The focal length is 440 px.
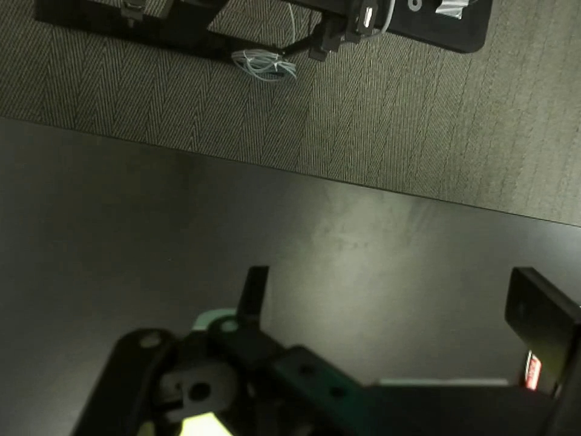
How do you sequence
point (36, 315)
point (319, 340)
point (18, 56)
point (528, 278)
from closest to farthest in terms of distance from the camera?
point (528, 278)
point (36, 315)
point (319, 340)
point (18, 56)

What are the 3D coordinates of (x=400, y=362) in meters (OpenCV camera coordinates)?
(0.185, 0.242, 0.735)

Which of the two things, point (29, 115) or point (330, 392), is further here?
point (29, 115)

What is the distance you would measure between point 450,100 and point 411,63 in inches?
7.68

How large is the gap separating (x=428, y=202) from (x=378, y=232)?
99 millimetres

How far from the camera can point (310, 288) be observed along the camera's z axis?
65.2 cm

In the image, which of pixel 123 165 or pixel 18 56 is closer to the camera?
pixel 123 165

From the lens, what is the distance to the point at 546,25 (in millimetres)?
1545

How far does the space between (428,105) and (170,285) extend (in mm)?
1167

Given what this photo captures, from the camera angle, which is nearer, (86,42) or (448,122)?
(86,42)

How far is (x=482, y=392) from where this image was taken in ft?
0.305

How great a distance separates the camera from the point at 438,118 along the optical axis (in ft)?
4.859

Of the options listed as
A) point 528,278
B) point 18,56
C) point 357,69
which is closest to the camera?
point 528,278

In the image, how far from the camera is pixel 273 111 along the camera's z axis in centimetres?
131.0

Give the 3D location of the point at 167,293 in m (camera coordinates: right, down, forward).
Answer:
(-0.159, 0.099, 0.584)

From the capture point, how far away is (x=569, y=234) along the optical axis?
814mm

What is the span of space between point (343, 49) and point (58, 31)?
0.763 m

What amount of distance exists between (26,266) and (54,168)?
0.387ft

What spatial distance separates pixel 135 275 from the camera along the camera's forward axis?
0.566 m

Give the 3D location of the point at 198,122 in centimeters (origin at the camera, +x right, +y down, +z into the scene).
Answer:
(-25.9, -26.8, 126.2)

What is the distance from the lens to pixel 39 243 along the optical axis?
0.523 metres

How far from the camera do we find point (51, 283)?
53.5 cm

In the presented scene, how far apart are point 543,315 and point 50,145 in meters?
0.522
